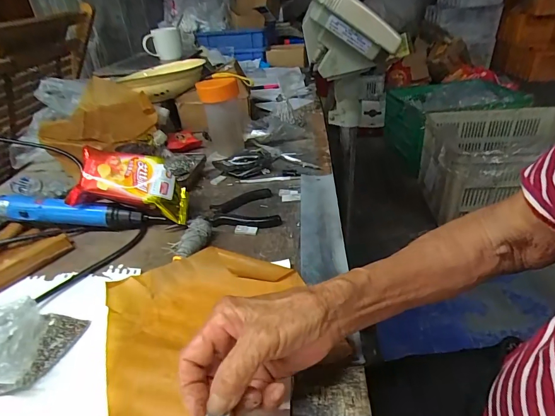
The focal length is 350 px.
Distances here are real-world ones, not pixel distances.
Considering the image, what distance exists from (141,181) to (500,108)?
1959 mm

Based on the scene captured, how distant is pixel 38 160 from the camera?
0.770 meters

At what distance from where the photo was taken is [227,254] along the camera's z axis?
391 mm

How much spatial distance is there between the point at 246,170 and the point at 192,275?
264 mm

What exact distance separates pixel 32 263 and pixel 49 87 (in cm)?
50.3

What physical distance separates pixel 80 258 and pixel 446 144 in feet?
5.839

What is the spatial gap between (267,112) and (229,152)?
0.987 feet

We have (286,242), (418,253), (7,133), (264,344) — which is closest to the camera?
(264,344)

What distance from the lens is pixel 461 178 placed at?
143.2 centimetres

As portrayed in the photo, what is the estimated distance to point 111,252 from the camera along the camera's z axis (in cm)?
46.4

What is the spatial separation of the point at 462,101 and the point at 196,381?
2232mm

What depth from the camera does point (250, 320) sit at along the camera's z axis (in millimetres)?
229

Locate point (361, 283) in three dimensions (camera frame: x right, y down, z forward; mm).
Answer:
(61, 56, 260)

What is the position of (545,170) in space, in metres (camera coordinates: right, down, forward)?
(0.193, -0.027, 0.253)

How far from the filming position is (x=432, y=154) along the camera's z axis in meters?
1.813

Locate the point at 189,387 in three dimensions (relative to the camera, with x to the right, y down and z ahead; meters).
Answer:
(-0.056, 0.116, 0.226)

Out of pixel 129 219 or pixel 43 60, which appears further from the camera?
pixel 43 60

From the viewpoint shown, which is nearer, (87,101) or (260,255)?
(260,255)

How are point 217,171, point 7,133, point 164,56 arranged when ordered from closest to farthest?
1. point 217,171
2. point 7,133
3. point 164,56

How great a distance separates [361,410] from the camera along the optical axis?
267mm

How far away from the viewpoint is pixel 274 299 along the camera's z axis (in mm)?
238

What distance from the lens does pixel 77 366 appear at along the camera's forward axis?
1.023 feet

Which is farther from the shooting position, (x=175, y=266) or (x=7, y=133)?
(x=7, y=133)
